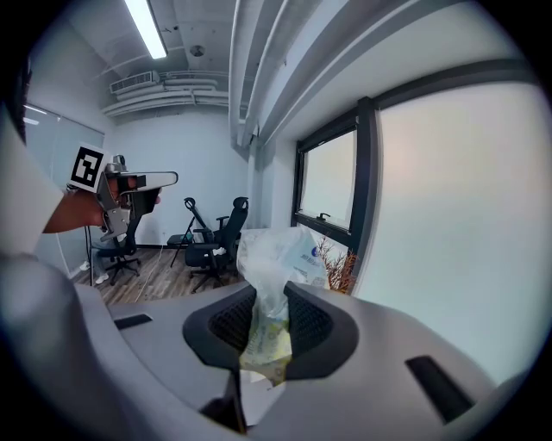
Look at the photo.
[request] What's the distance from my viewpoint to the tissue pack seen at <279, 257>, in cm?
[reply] 11.1 cm
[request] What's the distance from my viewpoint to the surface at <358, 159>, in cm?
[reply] 66.8 cm
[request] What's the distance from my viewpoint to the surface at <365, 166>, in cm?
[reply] 62.2 cm
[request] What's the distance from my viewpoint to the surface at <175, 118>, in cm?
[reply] 170.7 cm
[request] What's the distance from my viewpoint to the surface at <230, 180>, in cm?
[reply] 229.3 cm
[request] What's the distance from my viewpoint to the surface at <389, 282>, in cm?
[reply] 54.6 cm
